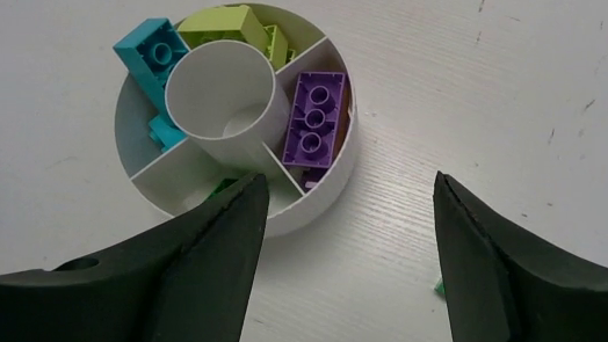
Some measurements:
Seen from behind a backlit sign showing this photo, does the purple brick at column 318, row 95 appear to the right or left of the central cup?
Left.

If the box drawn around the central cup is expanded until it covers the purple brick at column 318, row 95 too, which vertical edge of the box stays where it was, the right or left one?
Left.

